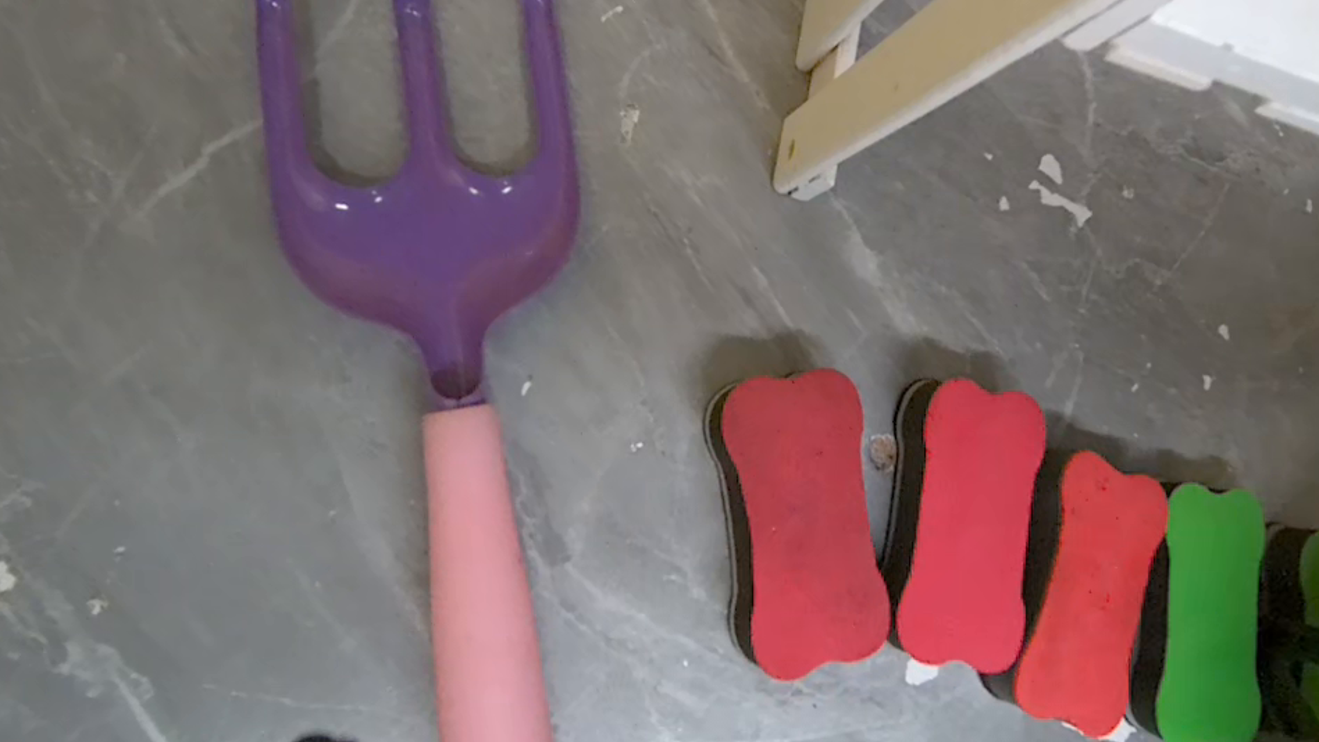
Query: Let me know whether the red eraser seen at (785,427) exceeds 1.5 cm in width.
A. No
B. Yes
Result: B.
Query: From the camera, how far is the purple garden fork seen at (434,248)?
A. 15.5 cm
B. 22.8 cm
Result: B.
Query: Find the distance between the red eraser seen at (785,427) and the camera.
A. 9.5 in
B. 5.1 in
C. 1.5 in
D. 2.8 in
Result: A.
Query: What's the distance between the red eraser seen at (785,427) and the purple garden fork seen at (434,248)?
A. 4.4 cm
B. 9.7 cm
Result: B.
